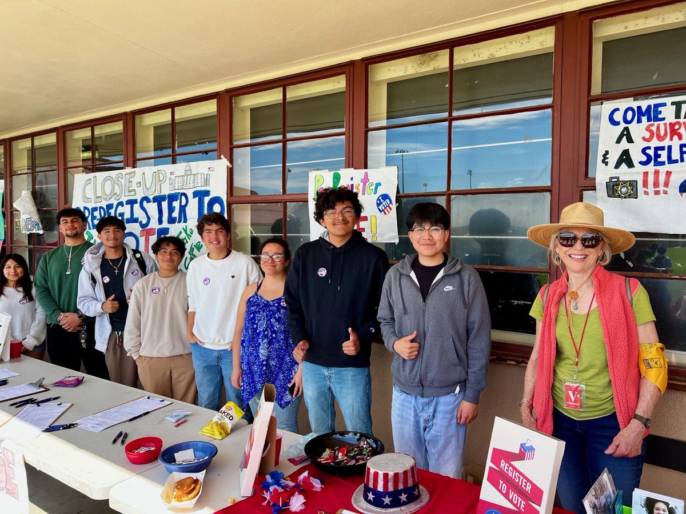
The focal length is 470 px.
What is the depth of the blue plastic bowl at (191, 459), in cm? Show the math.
Opposite edges: (158, 457), (215, 456)
Physical span ≈ 19.3 cm
Span in the image = √((215 − 158)² + (457 − 456)²) = 57 px
Distance = focal length × physical span ÷ span in the image = 470 × 19.3 ÷ 57 = 159.1 cm
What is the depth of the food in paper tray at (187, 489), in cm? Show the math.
Opposite edges: (173, 489), (200, 489)
Physical span ≈ 7.9 cm
Span in the image = 200 − 173 = 27 px
Distance = focal length × physical span ÷ span in the image = 470 × 7.9 ÷ 27 = 137.5 cm
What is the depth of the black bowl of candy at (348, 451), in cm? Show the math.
Opposite edges: (304, 451), (383, 451)
Physical span ≈ 27.2 cm
Span in the image = 383 − 304 = 79 px
Distance = focal length × physical span ÷ span in the image = 470 × 27.2 ÷ 79 = 161.8 cm
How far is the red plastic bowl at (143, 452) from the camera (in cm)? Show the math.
Opposite edges: (124, 450), (161, 450)
Physical span ≈ 13.0 cm
Span in the image = 161 − 124 = 37 px
Distance = focal length × physical span ÷ span in the image = 470 × 13.0 ÷ 37 = 165.1 cm
